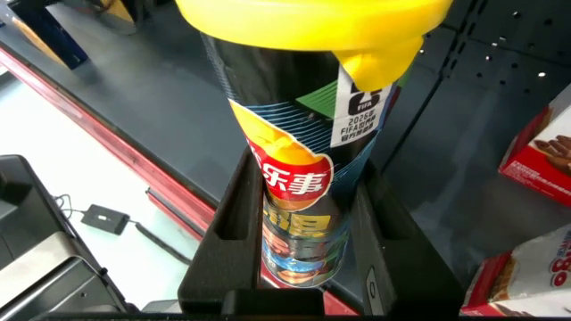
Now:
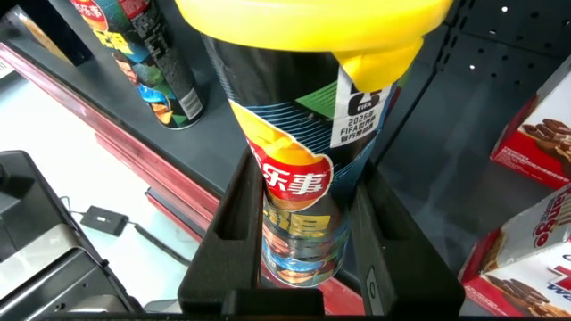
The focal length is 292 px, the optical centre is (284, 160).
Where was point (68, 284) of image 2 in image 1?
[66, 294]
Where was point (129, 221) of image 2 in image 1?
[130, 220]
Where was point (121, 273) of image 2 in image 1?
[121, 274]
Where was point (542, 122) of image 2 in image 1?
[555, 138]
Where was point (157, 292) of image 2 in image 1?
[157, 291]
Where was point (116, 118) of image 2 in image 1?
[112, 124]
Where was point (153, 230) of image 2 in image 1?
[153, 229]
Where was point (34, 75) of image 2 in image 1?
[28, 77]
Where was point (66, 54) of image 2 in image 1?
[61, 58]
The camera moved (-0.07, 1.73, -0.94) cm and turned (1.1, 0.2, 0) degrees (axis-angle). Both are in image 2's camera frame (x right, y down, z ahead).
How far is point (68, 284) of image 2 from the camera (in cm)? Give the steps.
Match in image 1: (66, 294)
Lens distortion: small
Corrected for the turn = (66, 294) rotated by (-1.1, -0.2, 0) degrees = (62, 301)
Disparity in y = 301 - 284 = 17 px
Pixels from centre = 301 - 160 = 141 px
Depth = (focal length * move down - pixels from centre * move ahead) / disparity = (292 * 1.73 - 141 * (-0.94)) / 17 = (505.16 - (-132.54)) / 17 = 637.7 / 17 = 37.5 cm
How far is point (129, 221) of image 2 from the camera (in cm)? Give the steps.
Match in image 1: (130, 220)
Lens distortion: small
Corrected for the turn = (130, 220) rotated by (-1.1, -0.2, 0) degrees = (128, 226)
Disparity in y = 226 - 221 = 5 px, too small to triangulate
Estimated depth ≈ 126.6 cm
